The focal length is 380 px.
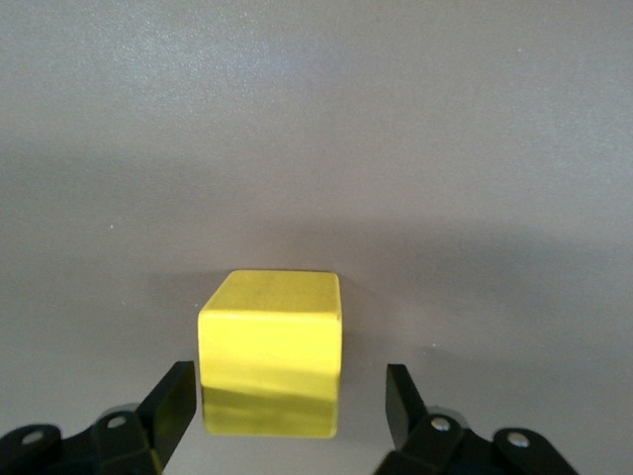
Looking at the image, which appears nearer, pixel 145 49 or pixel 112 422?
pixel 112 422

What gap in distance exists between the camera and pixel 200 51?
0.515 feet

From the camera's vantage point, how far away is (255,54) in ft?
0.514

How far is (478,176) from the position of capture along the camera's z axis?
0.165m

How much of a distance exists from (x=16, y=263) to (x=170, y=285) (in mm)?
74

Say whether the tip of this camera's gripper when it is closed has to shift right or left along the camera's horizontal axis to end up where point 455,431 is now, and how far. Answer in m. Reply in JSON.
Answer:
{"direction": "right", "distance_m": 0.048}

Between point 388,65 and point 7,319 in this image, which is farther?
point 7,319

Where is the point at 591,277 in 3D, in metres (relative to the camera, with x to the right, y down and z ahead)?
(0.125, 0.018, 0.173)

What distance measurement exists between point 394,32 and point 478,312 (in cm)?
12.8

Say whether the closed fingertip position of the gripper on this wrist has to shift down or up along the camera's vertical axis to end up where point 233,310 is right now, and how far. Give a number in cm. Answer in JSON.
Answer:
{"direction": "up", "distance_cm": 3.5}

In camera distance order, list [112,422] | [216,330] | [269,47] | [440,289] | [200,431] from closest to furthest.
[112,422] → [216,330] → [269,47] → [440,289] → [200,431]

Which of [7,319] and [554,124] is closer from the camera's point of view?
[554,124]

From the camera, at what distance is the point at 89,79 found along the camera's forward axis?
0.160 m

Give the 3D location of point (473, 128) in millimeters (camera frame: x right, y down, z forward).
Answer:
(65, -47, 161)

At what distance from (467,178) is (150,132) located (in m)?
0.138

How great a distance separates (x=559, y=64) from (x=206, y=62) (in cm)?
14.5

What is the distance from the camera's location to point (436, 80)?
157 millimetres

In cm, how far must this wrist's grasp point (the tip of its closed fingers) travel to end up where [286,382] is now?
3.2

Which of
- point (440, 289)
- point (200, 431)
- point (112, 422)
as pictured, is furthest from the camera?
point (200, 431)

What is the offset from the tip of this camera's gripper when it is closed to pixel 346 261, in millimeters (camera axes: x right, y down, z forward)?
(23, -49, 11)

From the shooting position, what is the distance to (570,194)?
16.5cm

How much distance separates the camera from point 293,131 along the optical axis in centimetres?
16.3

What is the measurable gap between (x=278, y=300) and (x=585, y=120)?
0.481 feet

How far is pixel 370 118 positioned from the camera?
0.161 m

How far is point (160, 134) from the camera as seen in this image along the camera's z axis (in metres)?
0.165

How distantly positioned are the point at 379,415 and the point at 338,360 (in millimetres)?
79

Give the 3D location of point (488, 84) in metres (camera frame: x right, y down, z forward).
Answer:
(0.070, -0.064, 0.157)
